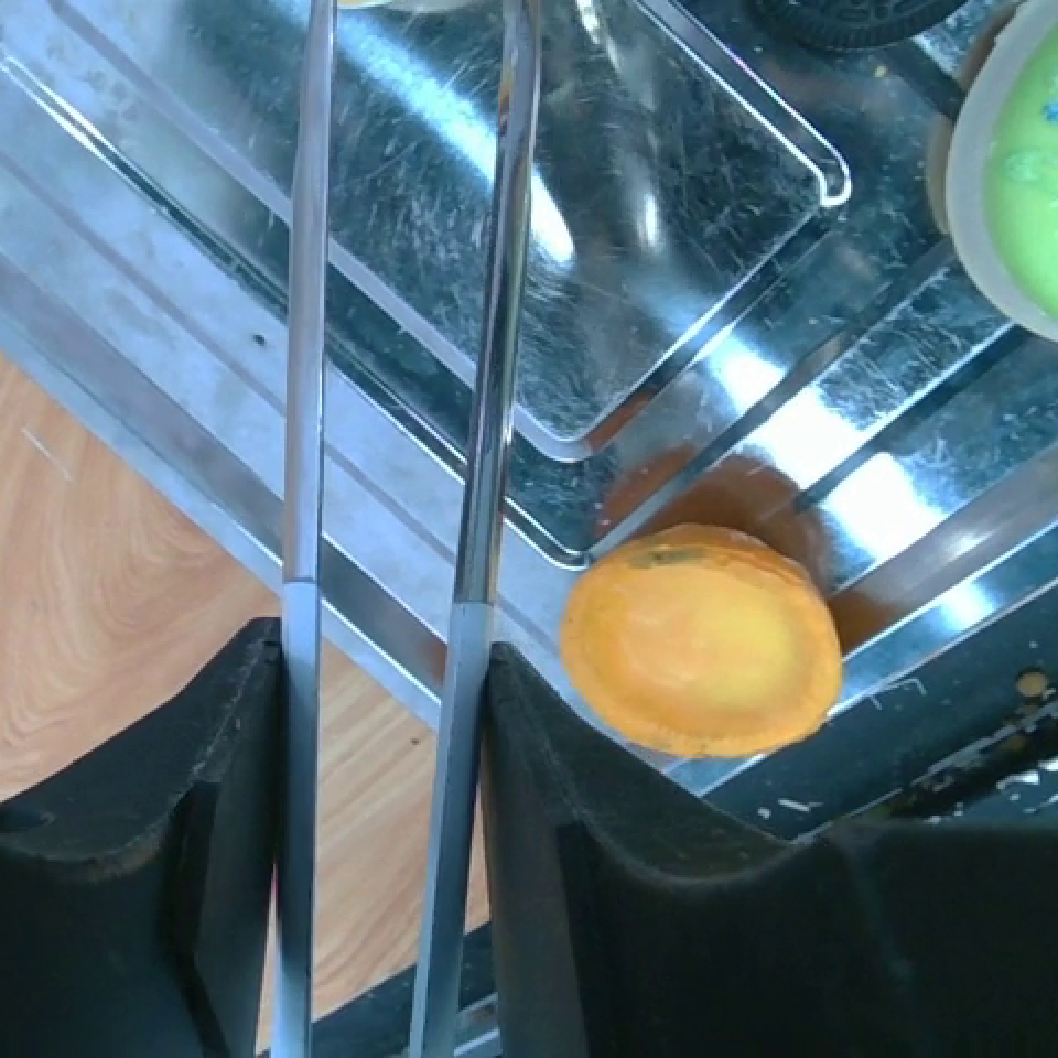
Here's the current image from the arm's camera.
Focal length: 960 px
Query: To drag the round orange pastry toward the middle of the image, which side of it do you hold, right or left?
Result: left
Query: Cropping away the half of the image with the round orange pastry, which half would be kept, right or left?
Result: left
